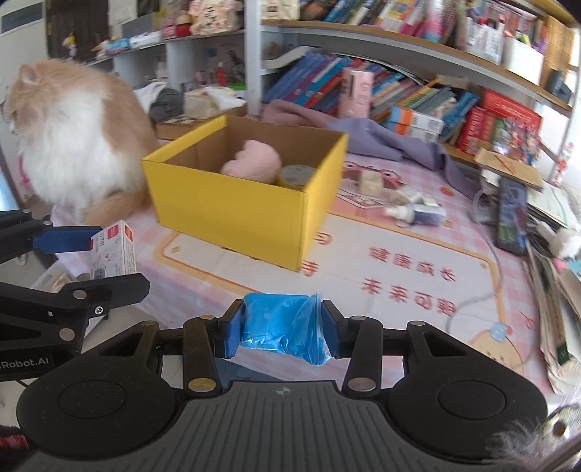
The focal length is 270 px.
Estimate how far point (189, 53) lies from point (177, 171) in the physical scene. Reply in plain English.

Roughly 92.0 cm in a straight line.

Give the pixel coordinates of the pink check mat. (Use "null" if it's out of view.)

(381, 261)

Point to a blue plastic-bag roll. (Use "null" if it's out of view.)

(281, 327)

